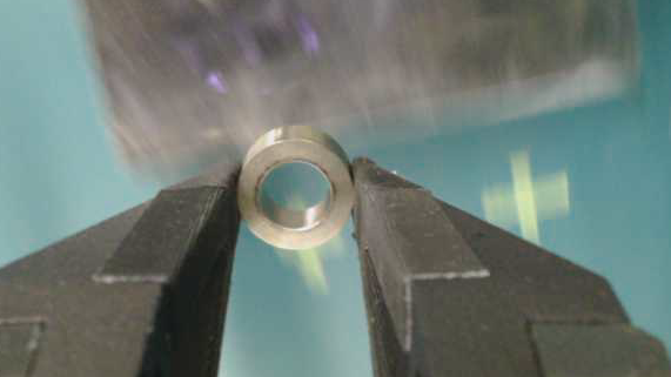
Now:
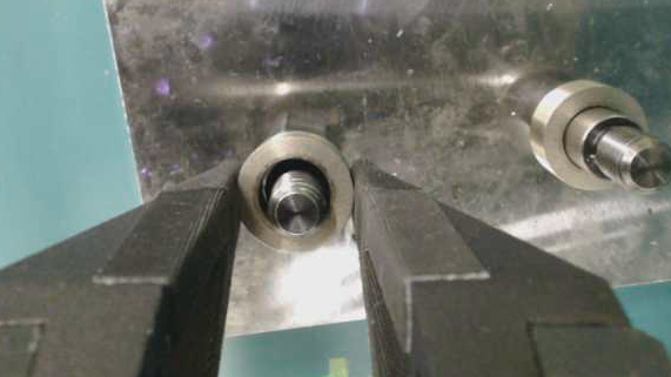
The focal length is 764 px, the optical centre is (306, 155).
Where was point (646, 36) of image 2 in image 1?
out of view
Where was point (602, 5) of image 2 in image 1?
out of view
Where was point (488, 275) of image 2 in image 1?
on the gripper
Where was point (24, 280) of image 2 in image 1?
on the gripper
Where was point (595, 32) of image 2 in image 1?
out of view
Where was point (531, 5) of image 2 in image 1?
out of view
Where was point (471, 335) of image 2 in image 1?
on the gripper
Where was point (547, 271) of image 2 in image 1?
on the gripper
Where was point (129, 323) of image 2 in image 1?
on the gripper
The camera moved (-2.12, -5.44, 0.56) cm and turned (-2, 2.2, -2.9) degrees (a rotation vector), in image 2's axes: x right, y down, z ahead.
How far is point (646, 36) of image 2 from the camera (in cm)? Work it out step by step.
Same point in image 1: out of view, so can't triangulate
Depth by eye: about 19.9 cm
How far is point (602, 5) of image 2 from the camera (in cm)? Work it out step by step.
Same point in image 1: out of view, so can't triangulate
Depth by eye: about 19.8 cm
